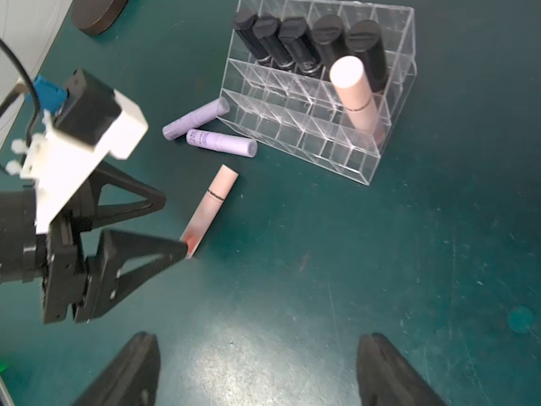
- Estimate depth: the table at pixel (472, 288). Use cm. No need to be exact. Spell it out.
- twenty-two centimetres
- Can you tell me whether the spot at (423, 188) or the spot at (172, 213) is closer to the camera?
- the spot at (423, 188)
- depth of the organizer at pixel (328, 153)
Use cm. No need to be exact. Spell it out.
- twenty-eight centimetres
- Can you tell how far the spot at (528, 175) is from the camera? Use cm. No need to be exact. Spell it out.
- twenty-two centimetres
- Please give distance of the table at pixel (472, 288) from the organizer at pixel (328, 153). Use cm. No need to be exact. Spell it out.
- fourteen centimetres
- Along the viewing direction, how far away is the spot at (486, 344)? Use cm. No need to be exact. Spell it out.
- twenty-one centimetres
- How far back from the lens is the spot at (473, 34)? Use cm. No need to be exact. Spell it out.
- twenty-five centimetres
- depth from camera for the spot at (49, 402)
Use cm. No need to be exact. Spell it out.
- thirty-six centimetres
